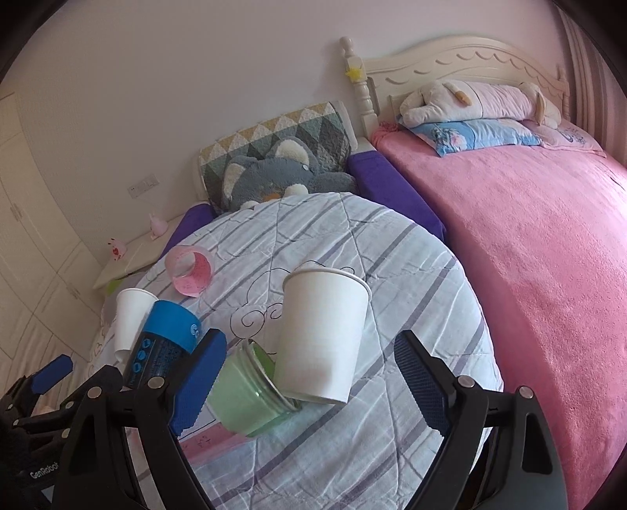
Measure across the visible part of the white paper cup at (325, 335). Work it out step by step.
Physical span: about 5.4 cm
Edge pixels: (281, 328), (360, 341)
Span in the image = sqrt((360 - 281)^2 + (341 - 328)^2) = 80 px
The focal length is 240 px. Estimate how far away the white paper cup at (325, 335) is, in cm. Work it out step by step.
Depth = focal length * physical span / span in the image = 240 * 5.4 / 80 = 16.2 cm
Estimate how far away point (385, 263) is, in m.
0.245
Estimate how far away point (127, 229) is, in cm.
129.7
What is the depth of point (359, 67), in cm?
74.6
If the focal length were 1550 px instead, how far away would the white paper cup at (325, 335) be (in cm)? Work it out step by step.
Depth = focal length * physical span / span in the image = 1550 * 5.4 / 80 = 104.6 cm
